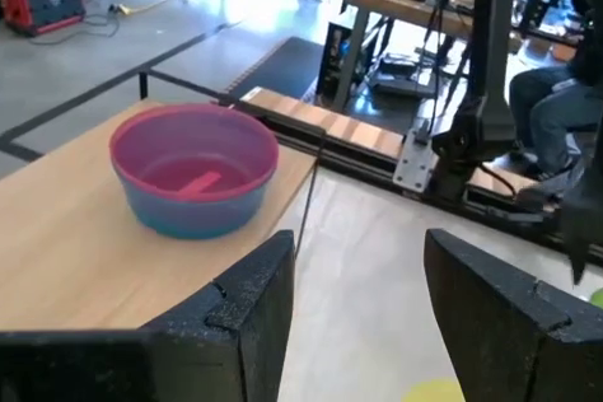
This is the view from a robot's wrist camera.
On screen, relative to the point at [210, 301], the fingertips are higher.
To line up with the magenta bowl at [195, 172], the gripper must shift left.
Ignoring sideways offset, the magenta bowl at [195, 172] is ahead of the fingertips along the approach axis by 227 mm.
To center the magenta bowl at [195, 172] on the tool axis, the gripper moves 117 mm to the left and 58 mm down.
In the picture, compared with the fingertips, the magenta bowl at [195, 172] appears higher.
